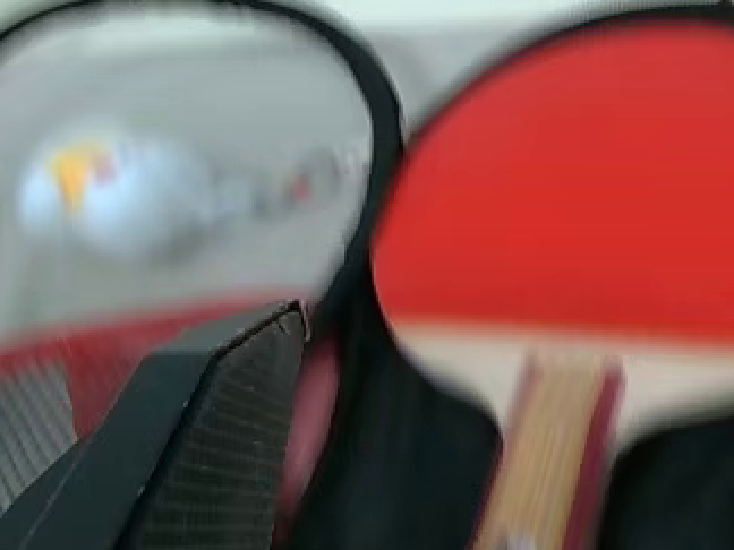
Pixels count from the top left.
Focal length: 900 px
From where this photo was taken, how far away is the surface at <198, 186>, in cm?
Somewhere near 34 cm.
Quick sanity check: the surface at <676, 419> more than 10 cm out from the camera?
Yes
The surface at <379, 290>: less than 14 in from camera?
Yes
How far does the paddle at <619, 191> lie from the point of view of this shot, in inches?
Estimated at 10 in.
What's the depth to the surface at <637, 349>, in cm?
23 cm, roughly.
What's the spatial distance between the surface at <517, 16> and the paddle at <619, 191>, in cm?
~12 cm
